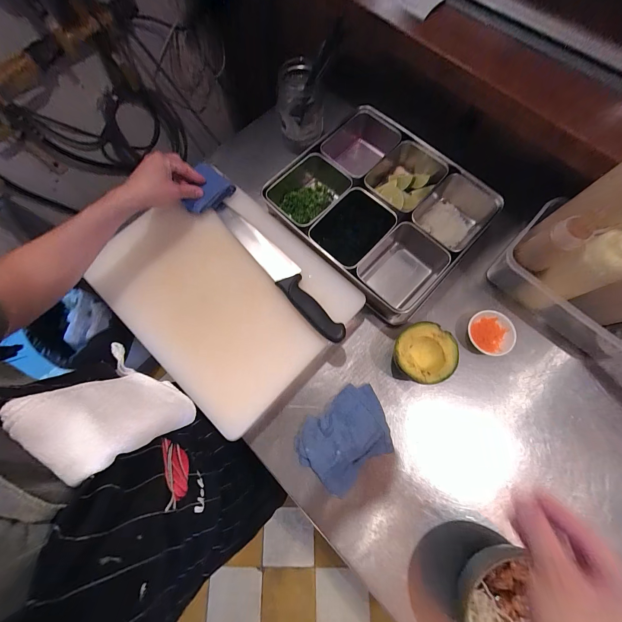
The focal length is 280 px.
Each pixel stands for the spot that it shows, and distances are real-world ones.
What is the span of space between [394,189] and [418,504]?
0.52 metres

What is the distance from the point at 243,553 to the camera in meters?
1.09

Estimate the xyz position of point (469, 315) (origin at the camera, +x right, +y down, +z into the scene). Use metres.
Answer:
(0.274, 0.007, 0.482)

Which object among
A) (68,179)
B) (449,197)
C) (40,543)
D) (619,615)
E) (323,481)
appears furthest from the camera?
(68,179)

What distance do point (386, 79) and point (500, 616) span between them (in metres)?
0.90

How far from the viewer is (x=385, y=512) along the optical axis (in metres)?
0.41

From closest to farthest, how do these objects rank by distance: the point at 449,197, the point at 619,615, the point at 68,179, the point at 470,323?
the point at 619,615
the point at 470,323
the point at 449,197
the point at 68,179

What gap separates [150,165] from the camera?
1.315ft

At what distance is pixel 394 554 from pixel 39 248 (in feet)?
2.06

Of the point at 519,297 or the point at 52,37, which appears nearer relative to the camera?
the point at 519,297

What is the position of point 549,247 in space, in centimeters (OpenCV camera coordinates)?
(33.4, -8.9, 39.0)

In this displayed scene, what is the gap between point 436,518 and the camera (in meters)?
0.41

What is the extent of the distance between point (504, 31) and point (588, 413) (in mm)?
654

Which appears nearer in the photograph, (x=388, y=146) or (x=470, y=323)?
(x=470, y=323)

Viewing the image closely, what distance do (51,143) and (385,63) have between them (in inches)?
33.04

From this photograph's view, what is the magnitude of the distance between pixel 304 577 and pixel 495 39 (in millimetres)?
1641

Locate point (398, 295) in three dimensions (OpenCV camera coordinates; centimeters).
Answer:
(15.4, -2.8, 48.7)

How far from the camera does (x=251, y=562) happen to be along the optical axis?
1.08 meters

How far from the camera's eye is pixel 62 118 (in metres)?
0.75

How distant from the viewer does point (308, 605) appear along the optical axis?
1036 mm

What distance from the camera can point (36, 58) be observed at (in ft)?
1.91

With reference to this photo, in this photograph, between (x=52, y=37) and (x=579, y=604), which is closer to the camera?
(x=579, y=604)

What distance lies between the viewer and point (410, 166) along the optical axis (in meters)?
0.56
